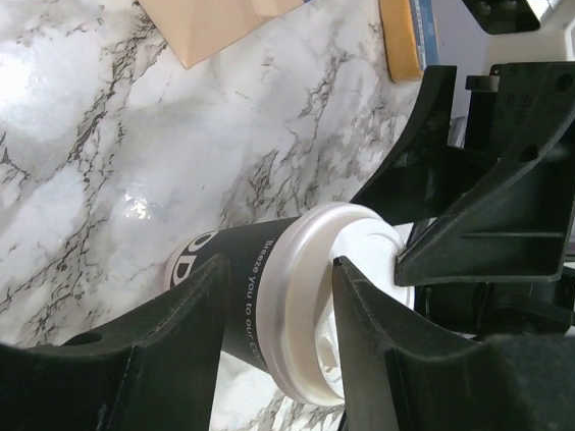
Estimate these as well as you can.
The distance from the camera to the surface at 512,277 is 18.8 cm.
Along the camera's viewing axis, the surface at 559,45 is 19.6 cm out.
The distance from the camera to the surface at 87,37 is 20.9 cm.
The photo places the surface at 170,329 at a depth of 8.0 cm.
